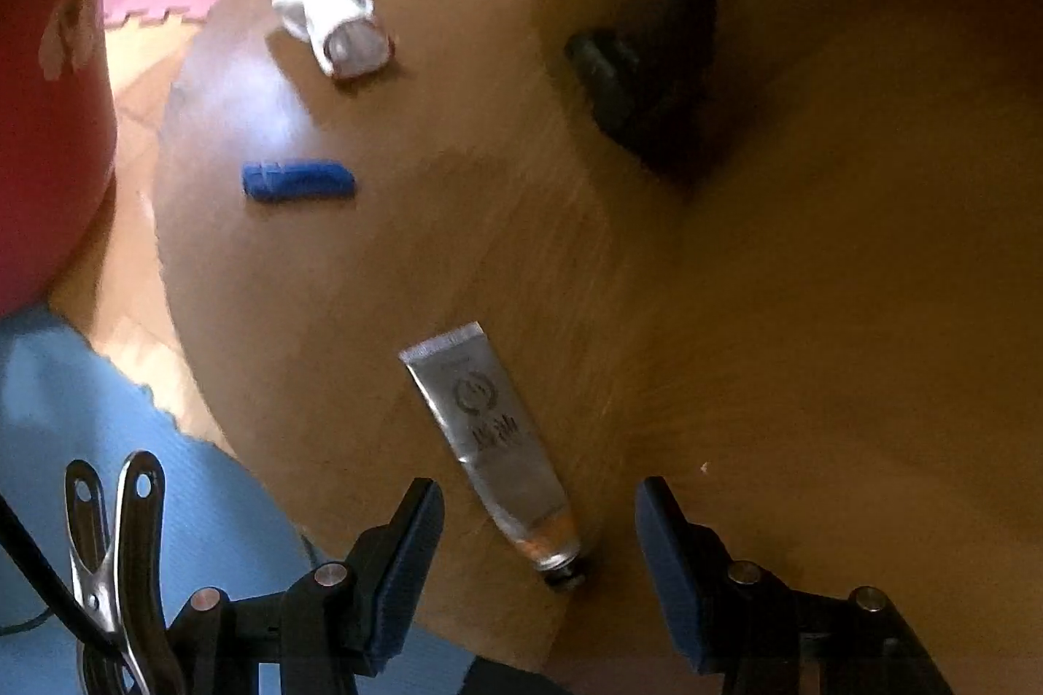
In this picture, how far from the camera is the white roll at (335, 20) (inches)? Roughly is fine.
6
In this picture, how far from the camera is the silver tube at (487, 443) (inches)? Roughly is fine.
7
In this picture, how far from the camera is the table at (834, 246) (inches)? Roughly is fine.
6
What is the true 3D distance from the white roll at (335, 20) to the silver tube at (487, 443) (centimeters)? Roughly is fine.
21
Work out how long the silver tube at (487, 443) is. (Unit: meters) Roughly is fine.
0.12
